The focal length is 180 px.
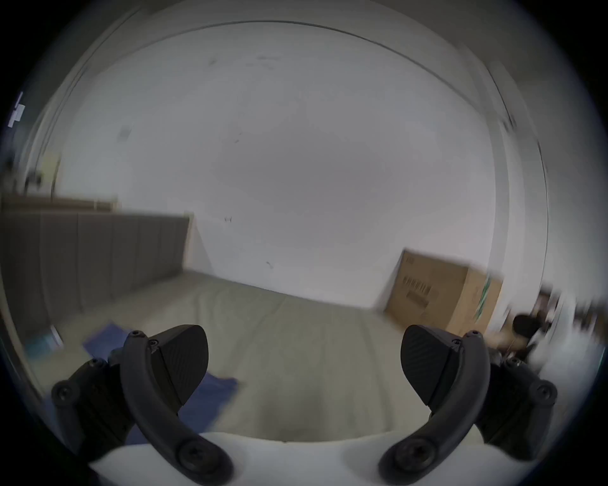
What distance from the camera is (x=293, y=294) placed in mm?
1158

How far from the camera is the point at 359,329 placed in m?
0.881

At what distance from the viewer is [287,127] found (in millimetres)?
1053

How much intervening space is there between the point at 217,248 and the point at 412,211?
1.410 m

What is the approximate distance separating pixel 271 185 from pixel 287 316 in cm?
77.7

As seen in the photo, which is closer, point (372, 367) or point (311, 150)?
point (372, 367)

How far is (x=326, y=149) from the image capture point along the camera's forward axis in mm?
1091

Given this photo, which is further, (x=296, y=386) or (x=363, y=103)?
(x=363, y=103)

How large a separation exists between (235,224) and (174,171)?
0.630 m

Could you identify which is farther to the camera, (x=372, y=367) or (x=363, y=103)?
(x=363, y=103)

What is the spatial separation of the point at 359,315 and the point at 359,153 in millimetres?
1095

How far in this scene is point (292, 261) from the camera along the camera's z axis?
3.741 feet

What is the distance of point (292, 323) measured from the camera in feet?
2.580

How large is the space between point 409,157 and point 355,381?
146.9 centimetres

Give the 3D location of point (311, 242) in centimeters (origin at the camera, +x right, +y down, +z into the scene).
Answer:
(4.7, -1.1, 114.1)

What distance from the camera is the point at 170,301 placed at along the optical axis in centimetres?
60.7

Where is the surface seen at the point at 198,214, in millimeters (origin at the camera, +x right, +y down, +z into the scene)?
(-700, -196, 1051)

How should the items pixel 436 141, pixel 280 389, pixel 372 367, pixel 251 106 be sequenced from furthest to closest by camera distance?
pixel 436 141
pixel 251 106
pixel 372 367
pixel 280 389

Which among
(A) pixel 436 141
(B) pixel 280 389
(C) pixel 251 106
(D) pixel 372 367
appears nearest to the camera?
(B) pixel 280 389

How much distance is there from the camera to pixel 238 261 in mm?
1106

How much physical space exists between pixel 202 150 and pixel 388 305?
69.09 inches

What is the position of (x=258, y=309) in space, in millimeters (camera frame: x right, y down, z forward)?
(-223, 323, 832)

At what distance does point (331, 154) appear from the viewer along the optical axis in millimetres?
1098
